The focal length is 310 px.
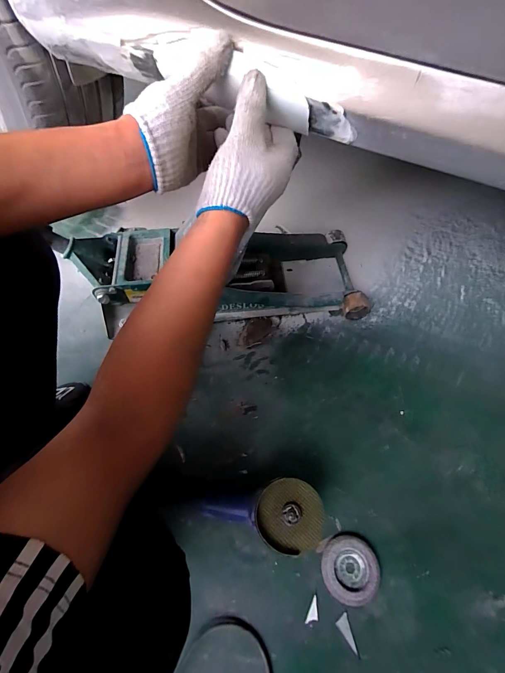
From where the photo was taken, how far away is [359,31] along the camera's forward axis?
0.857 ft

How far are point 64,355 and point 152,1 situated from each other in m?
0.657

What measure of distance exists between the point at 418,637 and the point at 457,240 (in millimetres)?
919

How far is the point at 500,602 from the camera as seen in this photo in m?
0.501

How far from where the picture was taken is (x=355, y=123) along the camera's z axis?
30.7 centimetres

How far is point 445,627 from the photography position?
1.593ft

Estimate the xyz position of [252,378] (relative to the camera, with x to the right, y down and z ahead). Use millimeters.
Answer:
(0, 95, 696)

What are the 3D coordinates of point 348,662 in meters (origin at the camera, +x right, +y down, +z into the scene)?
(0.148, 0.505, 0.479)

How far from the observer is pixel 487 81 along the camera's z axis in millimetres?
252

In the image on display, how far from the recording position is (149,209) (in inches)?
38.32

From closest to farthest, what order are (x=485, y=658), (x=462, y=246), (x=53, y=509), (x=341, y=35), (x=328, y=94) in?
(x=53, y=509) → (x=341, y=35) → (x=328, y=94) → (x=485, y=658) → (x=462, y=246)

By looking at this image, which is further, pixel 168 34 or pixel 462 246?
pixel 462 246

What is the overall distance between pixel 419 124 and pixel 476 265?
2.393ft

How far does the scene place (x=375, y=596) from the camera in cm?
50.9

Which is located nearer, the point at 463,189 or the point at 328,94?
the point at 328,94

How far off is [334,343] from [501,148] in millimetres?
503

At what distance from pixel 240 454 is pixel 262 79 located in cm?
58.5

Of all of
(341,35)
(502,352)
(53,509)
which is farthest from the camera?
(502,352)

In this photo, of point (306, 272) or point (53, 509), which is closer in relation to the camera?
point (53, 509)

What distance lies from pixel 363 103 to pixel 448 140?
0.085 meters

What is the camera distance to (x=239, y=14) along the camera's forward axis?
293 millimetres

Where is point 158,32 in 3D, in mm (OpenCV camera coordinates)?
(-98, -317, 322)

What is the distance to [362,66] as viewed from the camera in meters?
0.280
